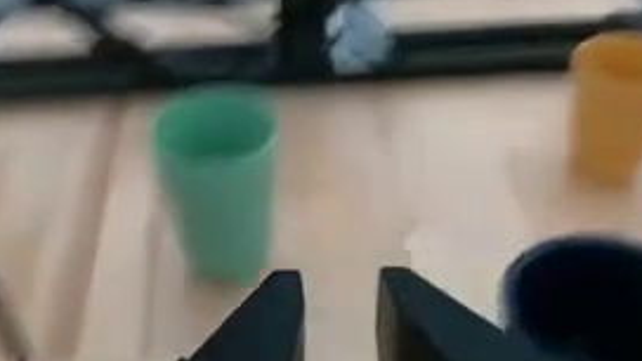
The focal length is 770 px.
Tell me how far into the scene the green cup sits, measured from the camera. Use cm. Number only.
53.1
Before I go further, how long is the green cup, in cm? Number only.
13.6
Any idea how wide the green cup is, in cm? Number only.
7.0
